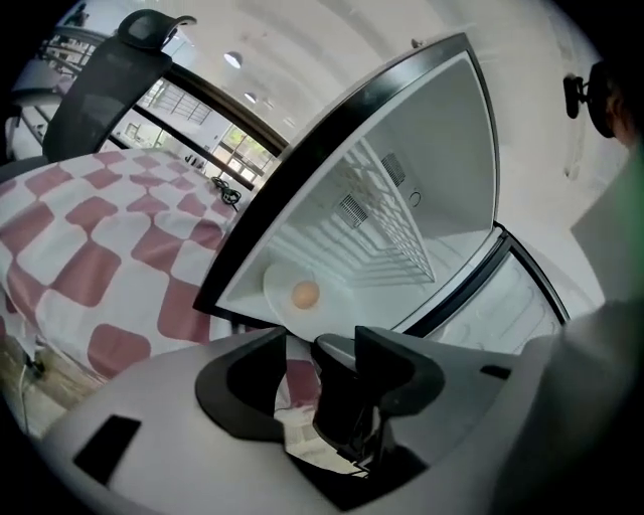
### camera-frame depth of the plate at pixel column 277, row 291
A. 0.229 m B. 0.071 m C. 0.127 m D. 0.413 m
A

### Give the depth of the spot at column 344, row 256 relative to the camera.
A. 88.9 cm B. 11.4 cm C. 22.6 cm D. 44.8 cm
D

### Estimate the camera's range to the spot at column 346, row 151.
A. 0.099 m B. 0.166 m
A

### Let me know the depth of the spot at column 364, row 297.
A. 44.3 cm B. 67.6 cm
A

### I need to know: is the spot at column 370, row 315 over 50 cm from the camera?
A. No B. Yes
A

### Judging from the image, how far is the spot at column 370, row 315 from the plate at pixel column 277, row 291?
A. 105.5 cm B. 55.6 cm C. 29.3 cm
C

